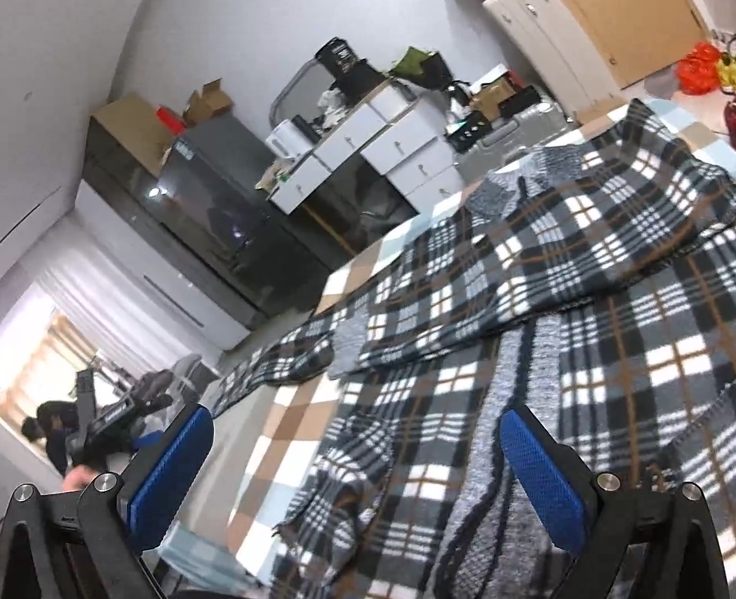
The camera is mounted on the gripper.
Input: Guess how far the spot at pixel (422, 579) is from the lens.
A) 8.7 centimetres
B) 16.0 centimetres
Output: B
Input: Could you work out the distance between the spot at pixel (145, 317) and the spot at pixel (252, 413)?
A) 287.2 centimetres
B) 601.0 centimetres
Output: A
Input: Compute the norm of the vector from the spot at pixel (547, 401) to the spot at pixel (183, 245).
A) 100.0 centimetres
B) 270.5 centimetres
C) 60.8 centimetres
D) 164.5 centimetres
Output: B
